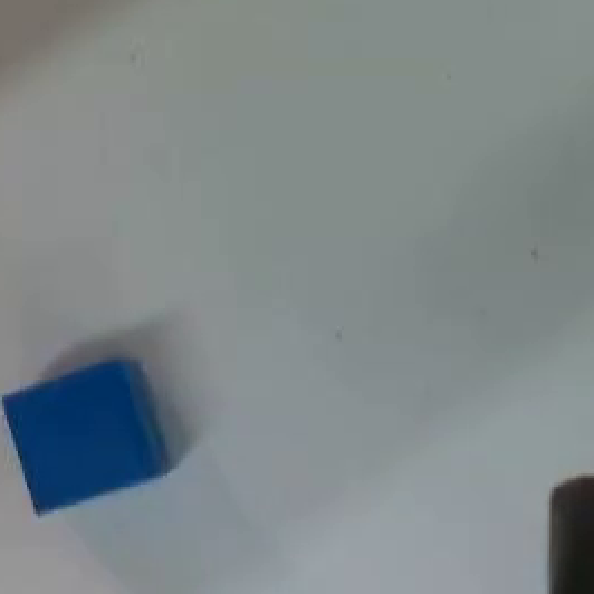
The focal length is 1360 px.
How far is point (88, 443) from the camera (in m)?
0.311
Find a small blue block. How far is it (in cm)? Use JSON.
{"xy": [85, 436], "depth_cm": 31.1}
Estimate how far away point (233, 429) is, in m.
0.339
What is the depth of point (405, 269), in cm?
34.5
